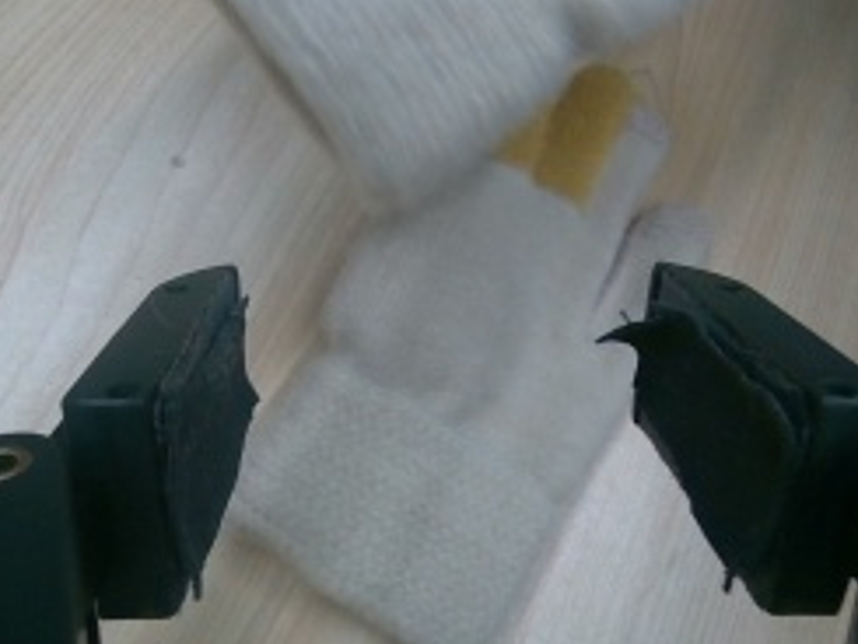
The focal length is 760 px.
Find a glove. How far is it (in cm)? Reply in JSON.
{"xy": [432, 435], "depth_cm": 19.3}
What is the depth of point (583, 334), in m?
0.226
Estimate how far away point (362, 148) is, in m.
0.147
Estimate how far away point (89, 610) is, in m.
0.065
